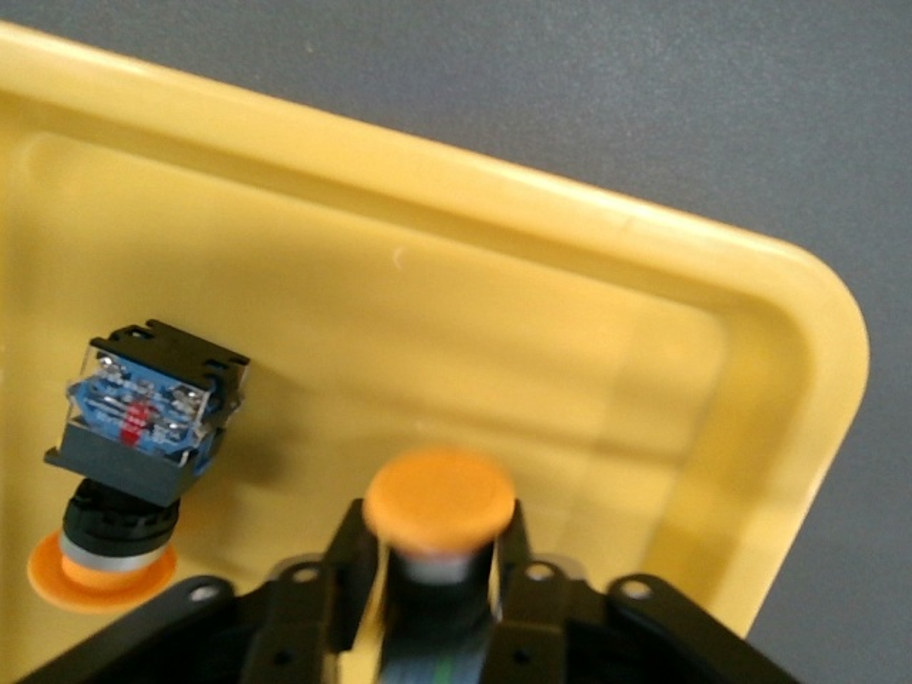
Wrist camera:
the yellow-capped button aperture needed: 4 cm.
